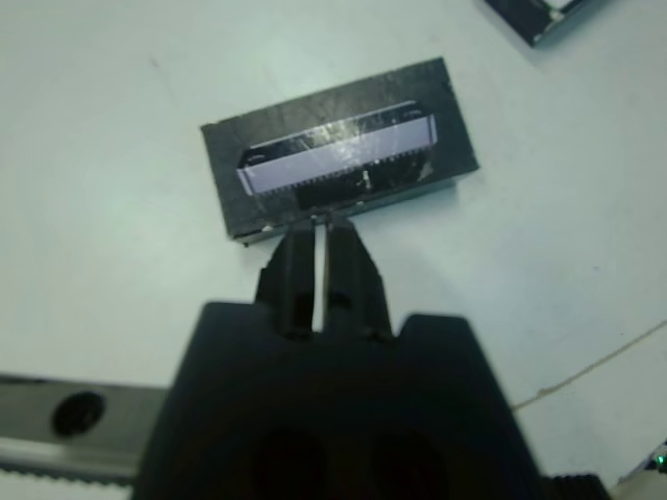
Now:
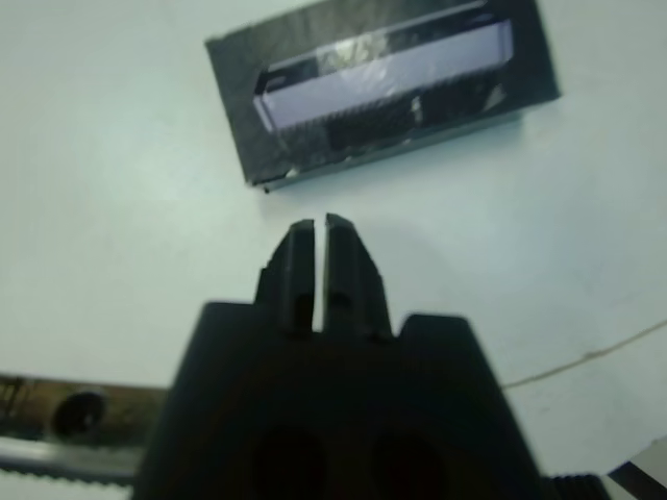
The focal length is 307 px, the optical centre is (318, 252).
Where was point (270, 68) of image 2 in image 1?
[251, 147]
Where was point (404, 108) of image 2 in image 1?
[358, 178]
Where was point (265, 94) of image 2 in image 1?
[247, 167]
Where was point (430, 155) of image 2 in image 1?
[385, 215]
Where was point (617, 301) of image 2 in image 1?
[559, 339]
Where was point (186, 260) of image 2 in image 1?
[168, 309]
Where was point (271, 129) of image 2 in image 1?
[251, 194]
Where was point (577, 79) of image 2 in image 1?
[497, 156]
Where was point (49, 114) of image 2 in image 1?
[56, 178]
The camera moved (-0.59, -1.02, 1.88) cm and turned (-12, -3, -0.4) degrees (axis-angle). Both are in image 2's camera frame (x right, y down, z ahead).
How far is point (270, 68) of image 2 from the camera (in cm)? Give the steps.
Match in image 1: (251, 147)
Lens distortion: small
Corrected for the turn = (251, 147) rotated by (12, 3, 0.4) degrees = (263, 70)
Parallax in x = 263 − 270 = -7 px, too small to triangulate
Estimated depth ≈ 11.6 cm
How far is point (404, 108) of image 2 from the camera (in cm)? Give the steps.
Match in image 1: (358, 178)
Lens distortion: small
Corrected for the turn = (358, 178) rotated by (12, 3, 0.4) degrees = (379, 105)
Parallax in x = 379 − 404 = -25 px
Pixels from centre = 379 − 318 = 61 px
Depth = (focal length × move right − pixels from centre × move ahead) ÷ parallax = (307 × (-0.59) − 61 × 1.88) ÷ (-25) = (-181.13 − 114.68) ÷ (-25) = -295.81 ÷ (-25) = 11.8 cm
